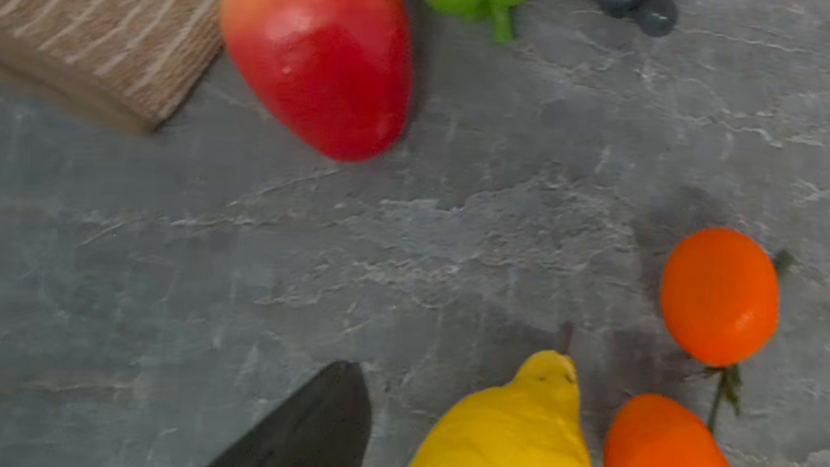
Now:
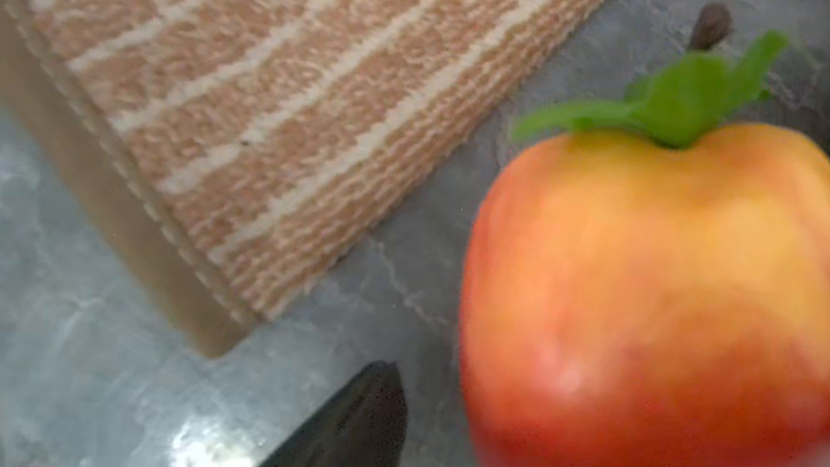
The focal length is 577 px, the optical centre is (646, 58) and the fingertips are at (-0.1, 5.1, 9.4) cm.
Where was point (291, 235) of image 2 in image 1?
[161, 79]
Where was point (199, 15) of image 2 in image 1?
[92, 16]
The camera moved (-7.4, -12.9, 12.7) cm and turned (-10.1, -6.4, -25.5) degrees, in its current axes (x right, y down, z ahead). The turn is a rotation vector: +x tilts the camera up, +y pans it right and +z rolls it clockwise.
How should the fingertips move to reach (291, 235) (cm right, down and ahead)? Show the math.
In image 1: (161, 79)
Lens distortion: small
Without the rotation = (161, 79) rotated by (10.1, 6.4, 25.5) degrees = (301, -207)
Disparity in y = -207 - 235 = -442 px
Pixels from centre = -207 - 58 = -265 px
Depth = (focal length * move down - pixels from centre * move ahead) / disparity = (577 * (-12.9) - (-265) * 12.7) / (-442) = (-7443.3 - (-3365.5)) / (-442) = -4077.8 / (-442) = 9.2 cm
Right of the camera ≈ -5.7 cm
Down from the camera ≈ 2.6 cm
Offset = (right, down, depth) - fingertips = (-5.7, 2.6, 9.2) - (-0.1, 5.1, 9.4) = (-5.6, -2.5, -0.2) cm
Between the fingers? no
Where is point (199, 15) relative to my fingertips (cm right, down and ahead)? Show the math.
In image 1: (92, 16)
Lens distortion: small
Without the rotation = (92, 16) rotated by (10.1, 6.4, 25.5) degrees = (263, -294)
Disparity in y = -294 - 15 = -309 px
Pixels from centre = -294 - 58 = -352 px
Depth = (focal length * move down - pixels from centre * move ahead) / disparity = (577 * (-12.9) - (-352) * 12.7) / (-309) = (-7443.3 - (-4470.4)) / (-309) = -2972.9 / (-309) = 9.6 cm
Right of the camera = (x - centre x) * depth / focal length = (199 - 646) * 9.6 / 577 = -7.4 cm
Down from the camera = (y - centre y) * depth / focal length = (15 - 58) * 9.6 / 577 = -0.7 cm
Offset = (right, down, depth) - fingertips = (-7.4, -0.7, 9.6) - (-0.1, 5.1, 9.4) = (-7.3, -5.8, 0.2) cm
Between the fingers? no
